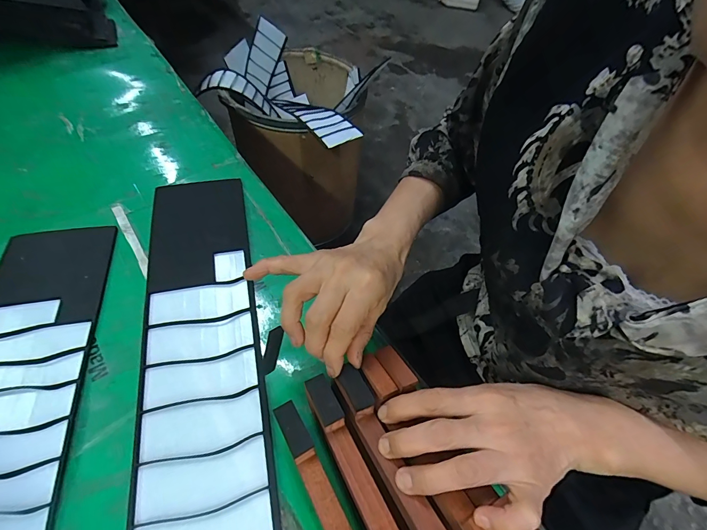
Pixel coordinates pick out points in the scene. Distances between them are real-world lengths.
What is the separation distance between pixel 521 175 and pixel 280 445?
0.264 m

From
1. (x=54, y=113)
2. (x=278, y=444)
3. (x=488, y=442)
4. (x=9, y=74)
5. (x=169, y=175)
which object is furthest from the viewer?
(x=9, y=74)

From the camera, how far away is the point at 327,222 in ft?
3.841

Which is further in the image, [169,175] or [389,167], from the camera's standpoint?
[389,167]

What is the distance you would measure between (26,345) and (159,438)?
147 mm

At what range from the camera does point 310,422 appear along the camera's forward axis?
0.285 meters

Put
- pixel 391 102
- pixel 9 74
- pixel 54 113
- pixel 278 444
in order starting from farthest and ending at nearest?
1. pixel 391 102
2. pixel 9 74
3. pixel 54 113
4. pixel 278 444

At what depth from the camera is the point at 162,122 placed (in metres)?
0.495

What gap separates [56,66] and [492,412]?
776 millimetres

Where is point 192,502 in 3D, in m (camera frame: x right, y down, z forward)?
(-0.112, 0.166, 0.246)

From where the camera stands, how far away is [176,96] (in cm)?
53.3

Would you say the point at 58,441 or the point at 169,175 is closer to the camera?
the point at 58,441

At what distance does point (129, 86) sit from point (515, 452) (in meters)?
0.691

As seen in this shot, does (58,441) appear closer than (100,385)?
Yes

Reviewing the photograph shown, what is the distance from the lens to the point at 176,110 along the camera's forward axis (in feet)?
1.685

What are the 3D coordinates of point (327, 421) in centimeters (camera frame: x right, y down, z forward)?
(-1.8, 10.5, 23.6)

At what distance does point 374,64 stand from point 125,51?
1698 mm

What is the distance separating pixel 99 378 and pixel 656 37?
16.97 inches

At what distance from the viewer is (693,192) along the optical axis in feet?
0.546

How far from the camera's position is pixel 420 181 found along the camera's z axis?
35.4 cm

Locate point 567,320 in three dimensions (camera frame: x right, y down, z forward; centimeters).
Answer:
(12.4, 3.2, 20.4)

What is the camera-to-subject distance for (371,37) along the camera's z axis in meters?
2.235

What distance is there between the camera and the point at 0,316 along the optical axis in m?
0.311
